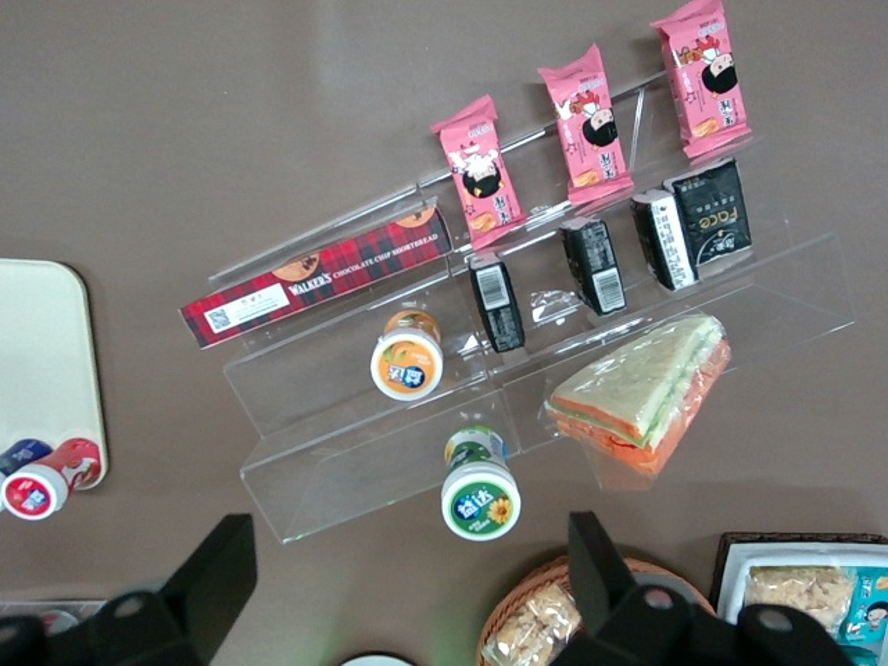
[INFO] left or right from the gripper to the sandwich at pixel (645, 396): Right.
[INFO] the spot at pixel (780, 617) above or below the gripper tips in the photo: Below.
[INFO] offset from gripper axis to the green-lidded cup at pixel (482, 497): Right by 3.1 centimetres / down by 8.7 centimetres.
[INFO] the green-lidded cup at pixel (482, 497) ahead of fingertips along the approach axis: 20.5 centimetres.
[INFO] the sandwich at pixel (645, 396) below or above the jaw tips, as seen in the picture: Above.
